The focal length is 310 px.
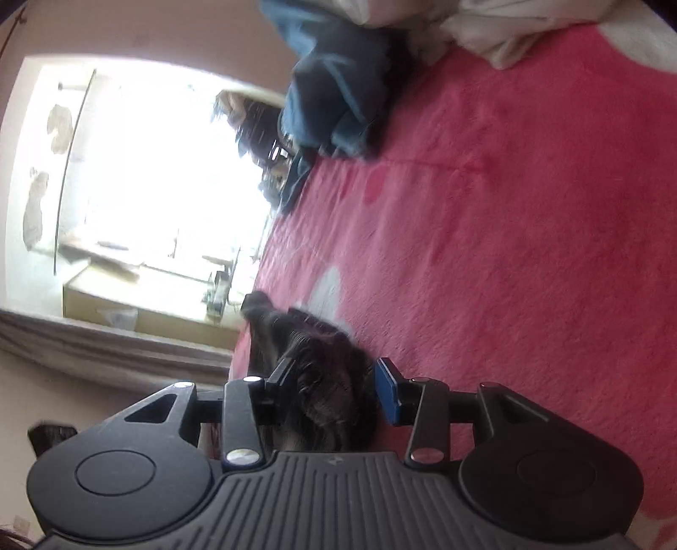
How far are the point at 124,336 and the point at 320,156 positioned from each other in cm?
146.5

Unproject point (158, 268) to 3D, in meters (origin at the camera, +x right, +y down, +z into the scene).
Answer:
(-1.478, -0.191, 2.232)

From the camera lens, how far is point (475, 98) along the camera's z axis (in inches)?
6.77

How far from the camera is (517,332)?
120 millimetres

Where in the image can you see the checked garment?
(322, 368)

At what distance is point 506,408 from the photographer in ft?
0.25

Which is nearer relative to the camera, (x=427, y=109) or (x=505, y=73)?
(x=505, y=73)

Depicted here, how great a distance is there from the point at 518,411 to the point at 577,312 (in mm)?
55

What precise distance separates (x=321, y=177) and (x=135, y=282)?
2.13 metres

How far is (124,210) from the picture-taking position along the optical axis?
2.24m

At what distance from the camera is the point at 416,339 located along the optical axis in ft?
0.60

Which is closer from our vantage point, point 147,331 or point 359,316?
point 359,316

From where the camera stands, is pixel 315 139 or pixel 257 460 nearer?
pixel 257 460

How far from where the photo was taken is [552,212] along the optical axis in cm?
11.3

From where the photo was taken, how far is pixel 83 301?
1582 millimetres

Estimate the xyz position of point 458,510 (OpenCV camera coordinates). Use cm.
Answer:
(1.9, 3.6, 4.0)

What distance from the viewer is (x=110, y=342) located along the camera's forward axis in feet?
4.30

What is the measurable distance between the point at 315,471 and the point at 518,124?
0.18 meters

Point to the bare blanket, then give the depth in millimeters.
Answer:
[508, 254], 132 millimeters
